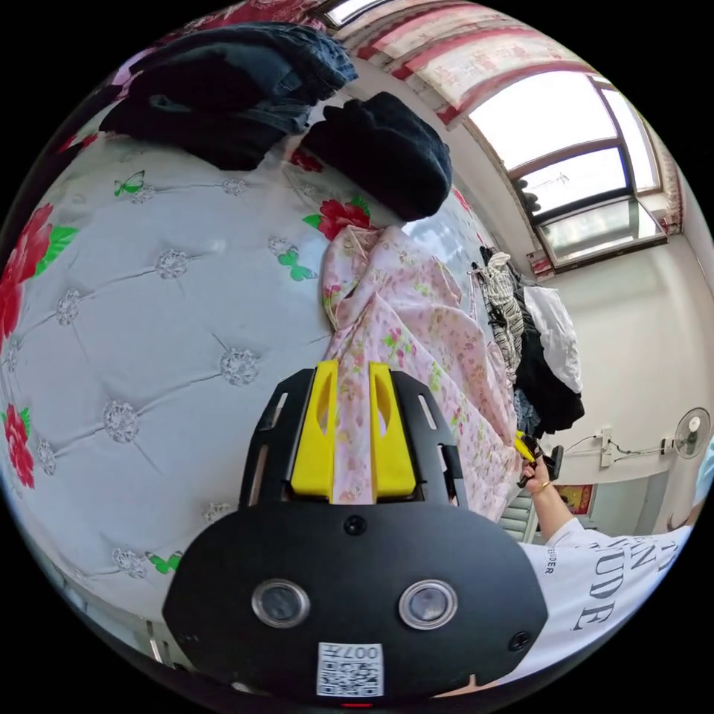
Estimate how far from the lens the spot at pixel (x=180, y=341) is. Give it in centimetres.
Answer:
16.3 centimeters
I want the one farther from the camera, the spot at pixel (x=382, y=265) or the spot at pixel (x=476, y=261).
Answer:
the spot at pixel (x=476, y=261)
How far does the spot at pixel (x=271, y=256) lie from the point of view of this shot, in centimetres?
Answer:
24.1 centimeters
